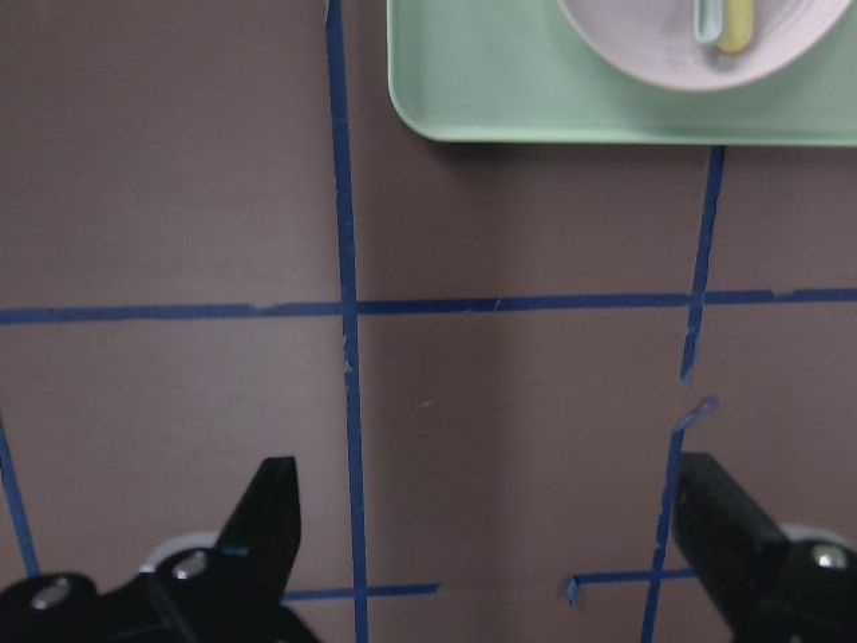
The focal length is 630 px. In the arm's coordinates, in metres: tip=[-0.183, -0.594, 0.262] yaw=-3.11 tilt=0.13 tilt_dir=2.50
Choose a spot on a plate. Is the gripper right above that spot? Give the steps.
Plate: pixel (644, 36)
Going straight down, the gripper lands at: (423, 265)
Gap right in the picture: about 0.135 m
Gap up in the picture: about 0.136 m
Picture right, in the arm's axes = (cos(yaw), sin(yaw)) = (cos(-3.11), sin(-3.11)) = (-1.000, -0.032)
Picture up, in the arm's axes = (-sin(yaw), cos(yaw)) = (0.032, -1.000)
Move = gap right * picture right + gap up * picture up = 0.135 * (-1.000, -0.032) + 0.136 * (0.032, -1.000) = (-0.131, -0.140) m
New position = tip + move = (-0.183, -0.594) + (-0.131, -0.140) = (-0.314, -0.734) m
Distance to move = sqrt((-0.131)^2 + (-0.140)^2) = 0.192 m
Lined up (within 0.02 m)? 0.192 >= 0.02, so no
